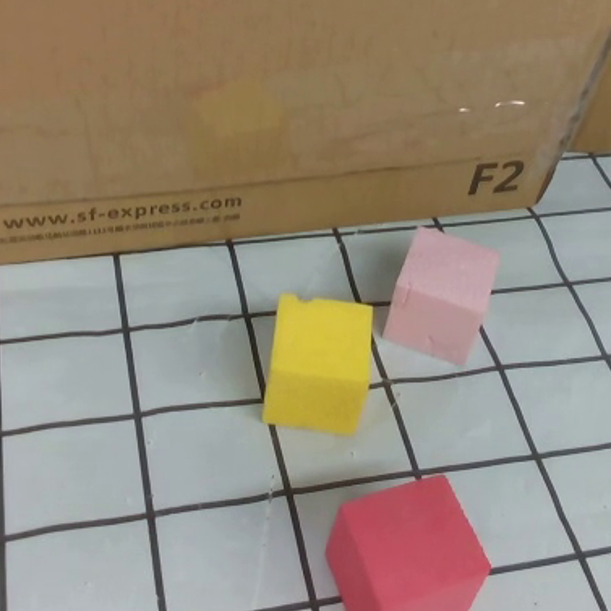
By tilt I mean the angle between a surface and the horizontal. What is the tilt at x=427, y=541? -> 2°
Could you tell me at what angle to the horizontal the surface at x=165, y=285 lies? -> 0°
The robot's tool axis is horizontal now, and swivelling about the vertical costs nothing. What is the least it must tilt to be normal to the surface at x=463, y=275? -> 88°
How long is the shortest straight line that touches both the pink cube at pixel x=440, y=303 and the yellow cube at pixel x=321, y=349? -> 2 cm
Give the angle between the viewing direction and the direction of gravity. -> 41°
